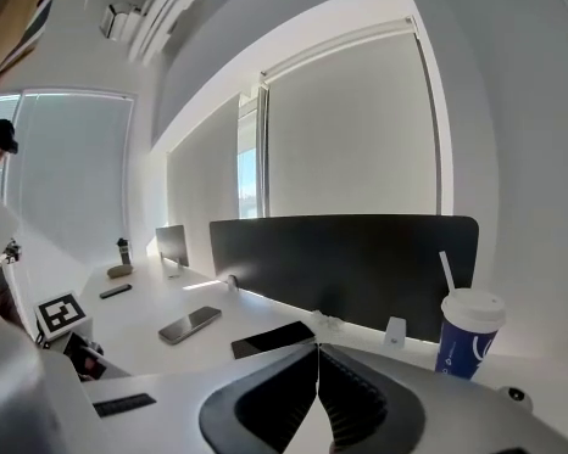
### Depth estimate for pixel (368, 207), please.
57 centimeters

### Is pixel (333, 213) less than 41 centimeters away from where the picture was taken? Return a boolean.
false

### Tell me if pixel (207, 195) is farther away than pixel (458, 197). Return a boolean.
true

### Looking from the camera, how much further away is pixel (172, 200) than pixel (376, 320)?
133 centimeters

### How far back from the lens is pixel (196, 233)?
129 centimeters

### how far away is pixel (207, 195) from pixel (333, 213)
83 centimeters

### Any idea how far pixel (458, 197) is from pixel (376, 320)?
29 centimeters

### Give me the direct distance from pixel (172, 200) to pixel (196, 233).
61 centimeters

